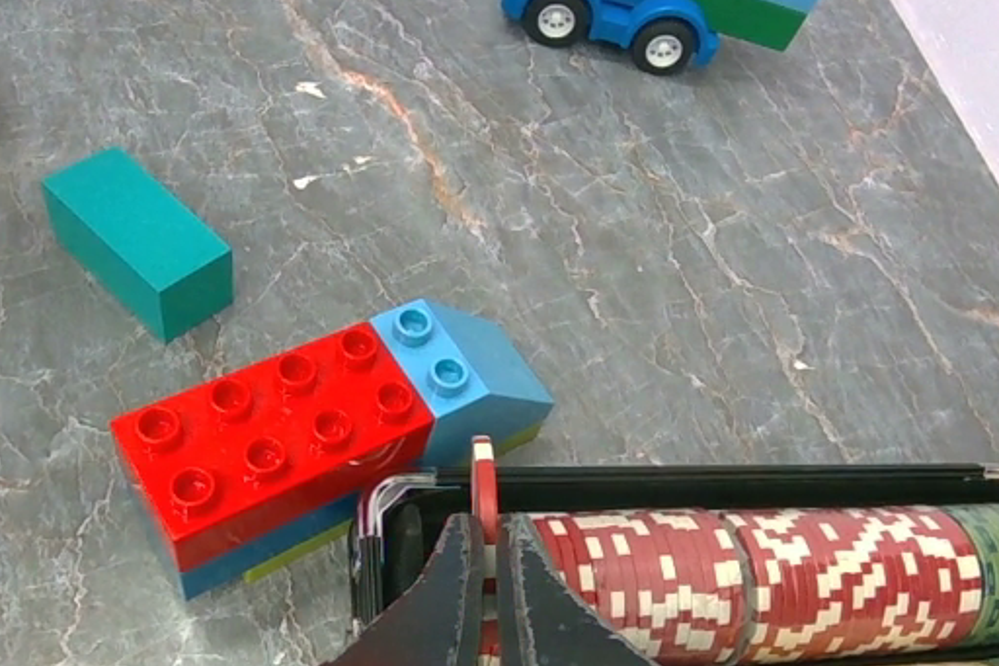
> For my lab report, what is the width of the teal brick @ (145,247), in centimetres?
It's about 3.2 centimetres across.
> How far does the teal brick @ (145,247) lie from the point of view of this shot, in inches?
Roughly 9.0 inches.
